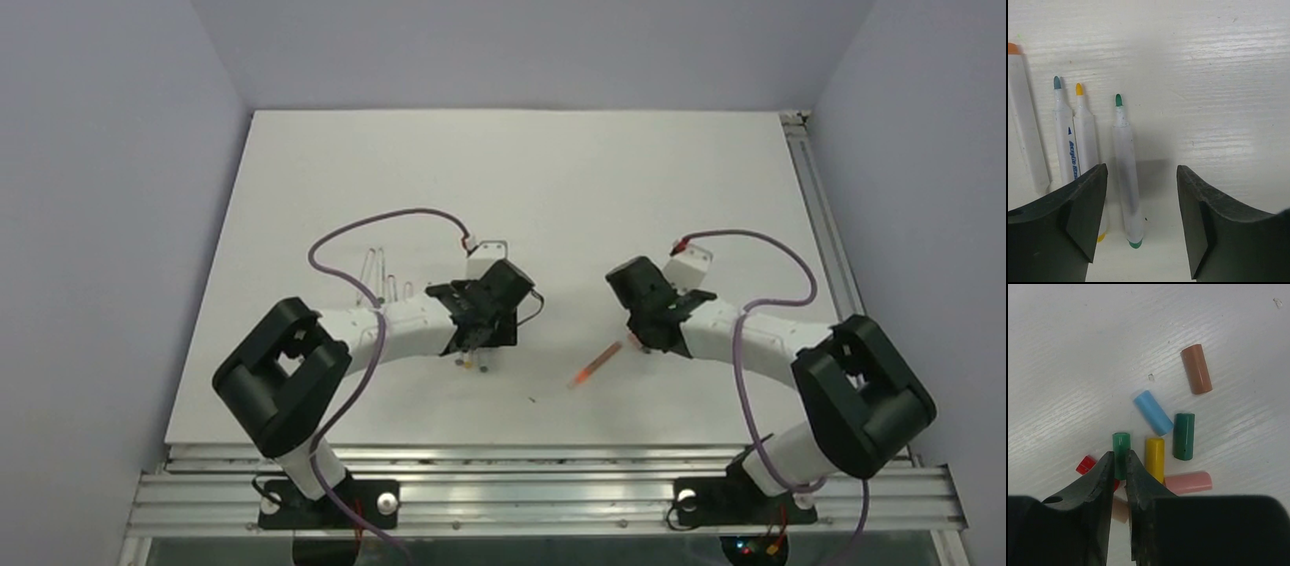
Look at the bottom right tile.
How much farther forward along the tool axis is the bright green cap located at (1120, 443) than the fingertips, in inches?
Roughly 0.4 in ahead of the tips.
